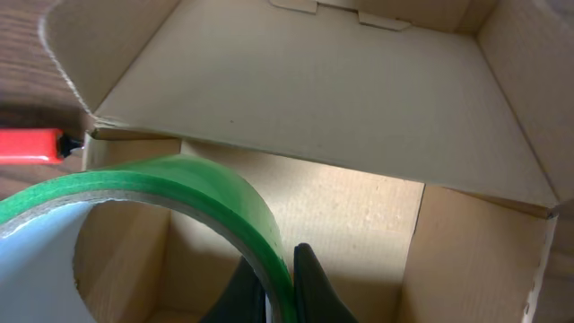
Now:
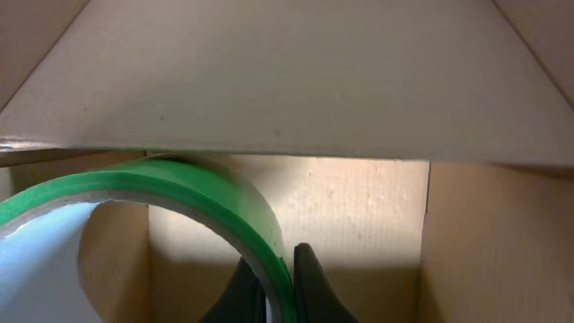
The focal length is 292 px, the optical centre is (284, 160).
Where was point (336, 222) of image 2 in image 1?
[336, 230]
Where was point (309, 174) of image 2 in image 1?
[319, 186]
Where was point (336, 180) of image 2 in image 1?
[342, 194]
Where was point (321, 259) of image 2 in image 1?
[320, 261]
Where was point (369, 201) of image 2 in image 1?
[367, 216]
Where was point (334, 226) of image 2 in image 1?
[333, 234]
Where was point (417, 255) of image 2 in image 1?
[401, 272]
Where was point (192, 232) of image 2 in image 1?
hidden
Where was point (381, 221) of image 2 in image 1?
[375, 236]
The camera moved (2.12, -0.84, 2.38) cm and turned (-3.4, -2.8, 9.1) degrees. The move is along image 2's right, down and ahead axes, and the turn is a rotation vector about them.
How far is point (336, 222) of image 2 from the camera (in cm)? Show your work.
Same point in image 1: (336, 230)
Lens distortion: small
Without the rotation = (336, 230) rotated by (3.4, 2.8, -9.1) degrees = (359, 202)
Shift in x = 359 - 336 = 23 px
Pixels from centre = 359 - 284 = 75 px
Depth = (focal length × move right - pixels from centre × move ahead) / shift = (292 × 2.12 - 75 × 2.38) / 23 = (619.04 - 178.5) / 23 = 440.54 / 23 = 19.2 cm
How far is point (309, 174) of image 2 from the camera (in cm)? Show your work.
Same point in image 1: (319, 186)
Lens distortion: small
Without the rotation = (319, 186) rotated by (3.4, 2.8, -9.1) degrees = (336, 162)
Shift in x = 336 - 309 = 27 px
Pixels from centre = 336 - 284 = 52 px
Depth = (focal length × move right - pixels from centre × move ahead) / shift = (292 × 2.12 - 52 × 2.38) / 27 = (619.04 - 123.76) / 27 = 495.28 / 27 = 18.3 cm
